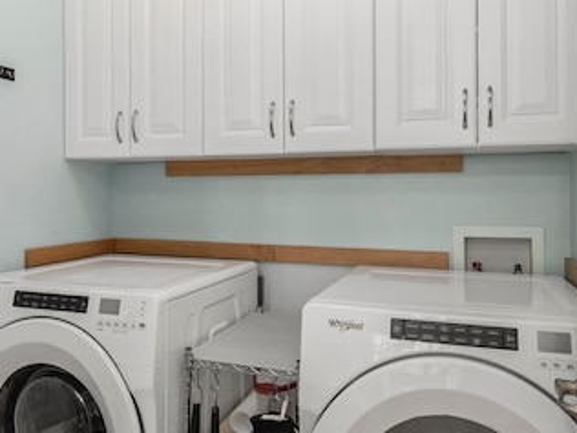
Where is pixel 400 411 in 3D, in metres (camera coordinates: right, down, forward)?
(0.26, 0.45, 1.26)

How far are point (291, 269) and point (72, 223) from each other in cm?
96

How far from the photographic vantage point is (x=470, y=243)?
6.59 ft

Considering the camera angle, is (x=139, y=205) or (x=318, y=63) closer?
(x=318, y=63)

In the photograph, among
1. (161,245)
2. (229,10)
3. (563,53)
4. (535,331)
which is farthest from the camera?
(161,245)

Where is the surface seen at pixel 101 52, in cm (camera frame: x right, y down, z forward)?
(-76, -67, 206)

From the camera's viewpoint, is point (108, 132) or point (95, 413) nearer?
point (95, 413)

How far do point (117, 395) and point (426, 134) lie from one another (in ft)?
3.92

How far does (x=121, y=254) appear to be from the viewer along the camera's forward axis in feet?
8.03

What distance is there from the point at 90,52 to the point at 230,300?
1153 mm

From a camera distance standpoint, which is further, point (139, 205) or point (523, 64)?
point (139, 205)

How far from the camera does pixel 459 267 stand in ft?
6.58

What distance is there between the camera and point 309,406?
1328mm

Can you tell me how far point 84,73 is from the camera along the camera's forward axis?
82.3 inches

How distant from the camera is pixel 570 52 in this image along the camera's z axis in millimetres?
1517

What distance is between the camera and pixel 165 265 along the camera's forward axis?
2.05 m

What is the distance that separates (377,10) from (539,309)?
3.39 ft

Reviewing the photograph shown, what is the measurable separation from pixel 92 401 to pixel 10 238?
0.72 m

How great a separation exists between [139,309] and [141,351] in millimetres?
110

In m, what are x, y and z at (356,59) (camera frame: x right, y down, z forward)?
(0.23, -0.53, 1.72)

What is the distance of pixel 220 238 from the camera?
2.32 metres

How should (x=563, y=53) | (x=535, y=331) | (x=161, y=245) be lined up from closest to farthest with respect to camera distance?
1. (x=535, y=331)
2. (x=563, y=53)
3. (x=161, y=245)

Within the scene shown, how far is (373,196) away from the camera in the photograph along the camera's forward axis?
2103 mm
